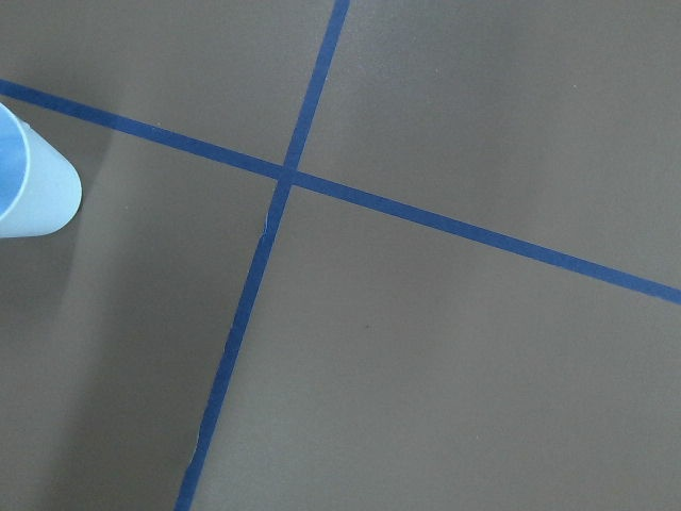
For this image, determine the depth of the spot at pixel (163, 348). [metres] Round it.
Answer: about 0.33 meters
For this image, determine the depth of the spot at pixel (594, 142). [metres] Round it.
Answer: about 0.36 meters
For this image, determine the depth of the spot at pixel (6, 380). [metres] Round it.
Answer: about 0.32 meters
